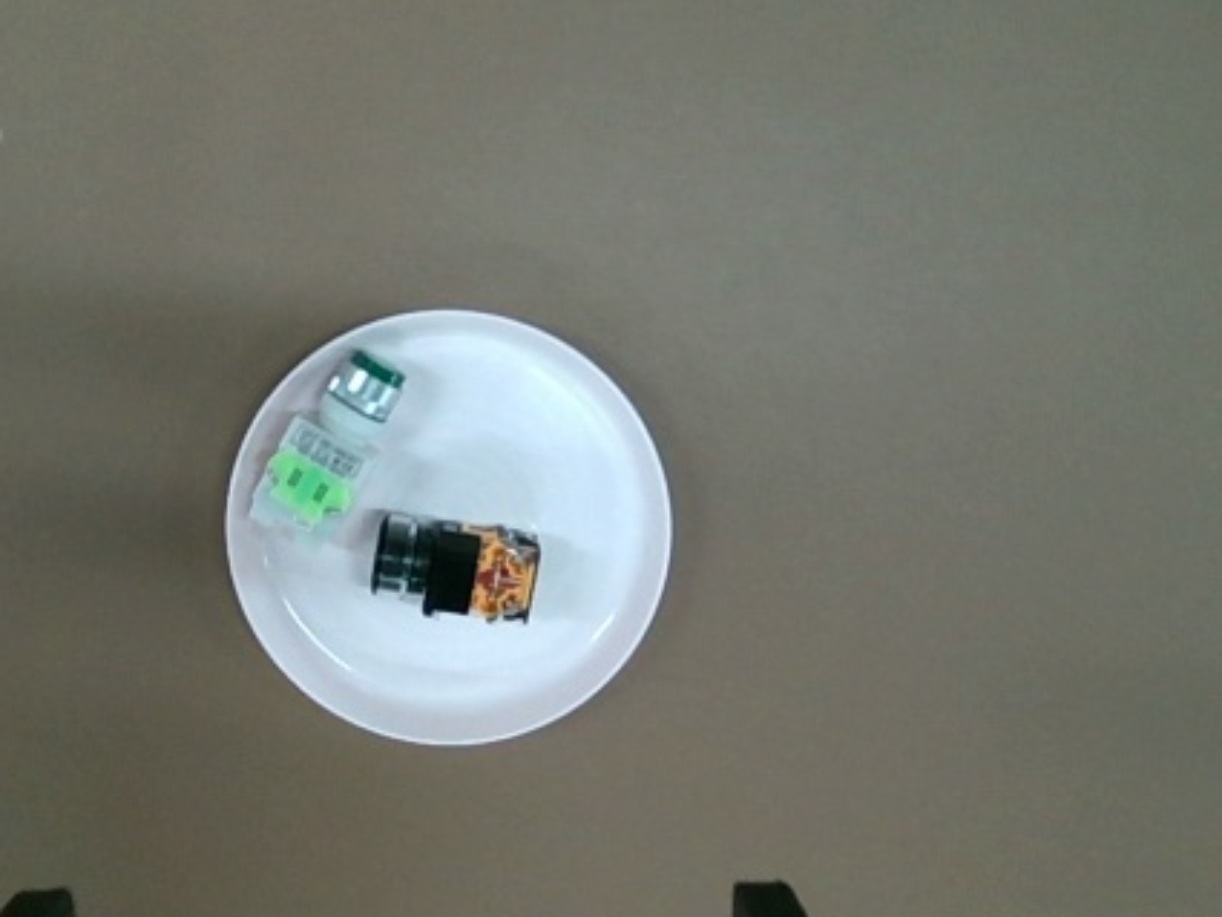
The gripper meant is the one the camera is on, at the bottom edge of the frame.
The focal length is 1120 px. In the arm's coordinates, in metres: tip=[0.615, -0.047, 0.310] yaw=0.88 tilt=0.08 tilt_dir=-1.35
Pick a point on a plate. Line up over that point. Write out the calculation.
Plate: pixel (513, 432)
Going straight down, the gripper lands at: (480, 513)
Error right in the image ≈ 0.015 m
Error up in the image ≈ 0.034 m
Image right, in the arm's axes = (cos(yaw), sin(yaw)) = (cos(0.88), sin(0.88)) = (0.637, 0.771)
Image up, in the arm's axes = (-sin(yaw), cos(yaw)) = (-0.771, 0.637)
Move = error right × image right + error up × image up = 0.015 × (0.637, 0.771) + 0.034 × (-0.771, 0.637) = (-0.017, 0.033) m
Target = tip + move = (0.615, -0.047) + (-0.017, 0.033) = (0.598, -0.014) m
Length of the move = √((-0.017)² + 0.033²) = 0.037 m
Lined up already (within 0.02 m)? 0.037 ≥ 0.02, so no
